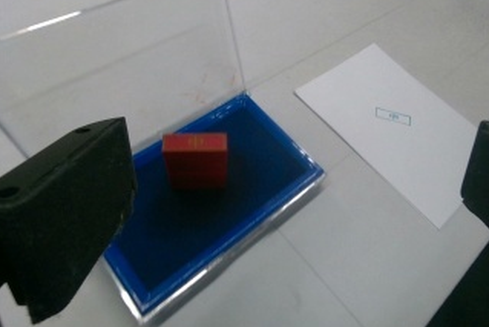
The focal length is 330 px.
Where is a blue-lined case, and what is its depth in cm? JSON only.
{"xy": [215, 214], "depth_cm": 19.4}
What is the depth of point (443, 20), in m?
0.36
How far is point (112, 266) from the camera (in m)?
0.17
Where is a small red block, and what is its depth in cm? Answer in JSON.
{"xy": [196, 160], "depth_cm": 17.8}
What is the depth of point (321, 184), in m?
0.23
